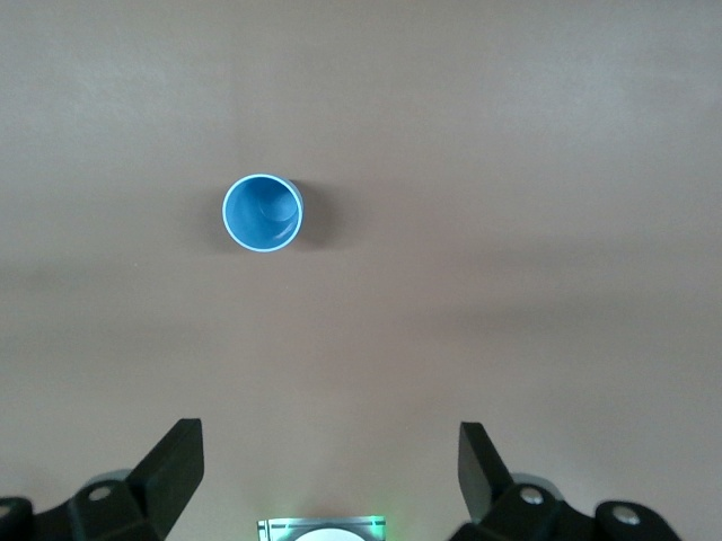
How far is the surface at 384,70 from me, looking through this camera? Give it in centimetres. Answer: 49.5
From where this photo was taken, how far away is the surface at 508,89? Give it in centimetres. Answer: 50.5
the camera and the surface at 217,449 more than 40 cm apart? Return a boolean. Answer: true
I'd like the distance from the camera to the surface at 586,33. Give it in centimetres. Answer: 49.1
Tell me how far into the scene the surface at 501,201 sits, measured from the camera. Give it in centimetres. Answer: 54.0
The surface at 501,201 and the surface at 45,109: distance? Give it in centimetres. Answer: 54.3
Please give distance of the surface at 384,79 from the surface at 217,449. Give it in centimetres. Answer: 54.2
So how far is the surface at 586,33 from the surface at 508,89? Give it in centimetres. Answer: 10.4
